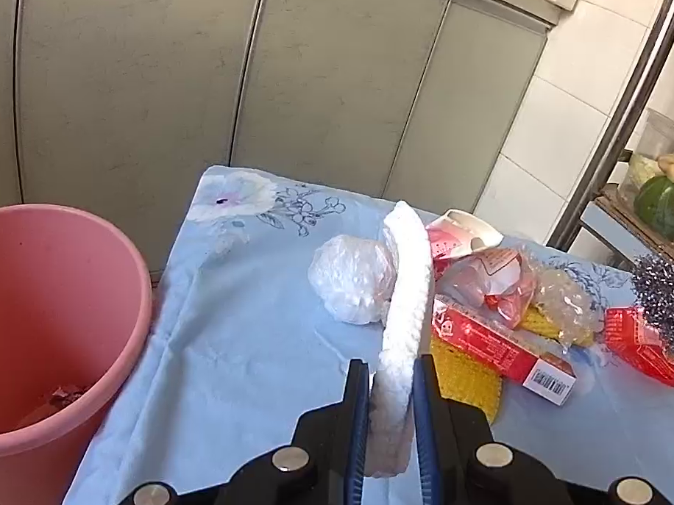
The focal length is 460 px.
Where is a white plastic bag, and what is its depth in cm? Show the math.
Pixel: (352, 272)
Edge pixels: (340, 321), (361, 238)
Span in pixels = √((361 − 340)² + (321 − 238)²) = 86 px
True span ≈ 6.0 cm
Depth = focal length × true span / span in pixels = 460 × 6.0 / 86 = 32.1 cm
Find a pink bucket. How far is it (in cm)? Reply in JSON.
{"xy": [21, 302], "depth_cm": 30.3}
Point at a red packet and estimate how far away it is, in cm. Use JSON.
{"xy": [630, 338], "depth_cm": 39.8}
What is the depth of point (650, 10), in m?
0.831
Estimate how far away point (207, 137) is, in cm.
74.3
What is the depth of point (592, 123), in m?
1.032
